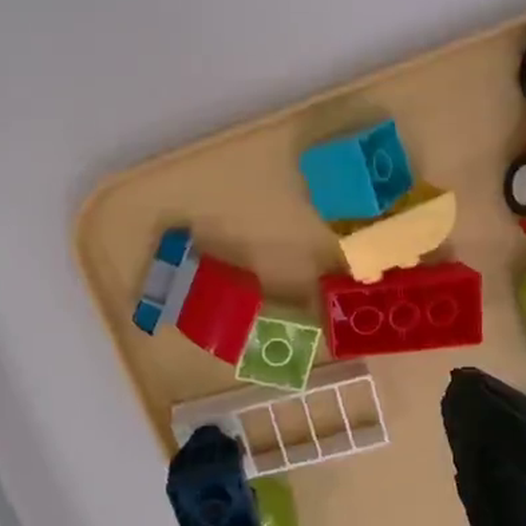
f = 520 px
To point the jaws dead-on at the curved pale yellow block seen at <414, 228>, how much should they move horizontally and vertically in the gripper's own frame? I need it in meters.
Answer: 0.09 meters to the right, 0.03 meters down
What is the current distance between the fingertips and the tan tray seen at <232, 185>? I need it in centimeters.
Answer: About 16 centimeters
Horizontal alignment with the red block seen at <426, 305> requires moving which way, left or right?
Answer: Right
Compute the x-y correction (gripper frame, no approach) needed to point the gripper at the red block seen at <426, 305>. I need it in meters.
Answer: 0.10 meters to the right, 0.07 meters down
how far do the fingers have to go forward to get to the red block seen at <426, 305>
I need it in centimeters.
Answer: About 12 centimeters
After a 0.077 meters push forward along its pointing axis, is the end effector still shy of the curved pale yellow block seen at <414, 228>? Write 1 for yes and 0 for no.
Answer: 1
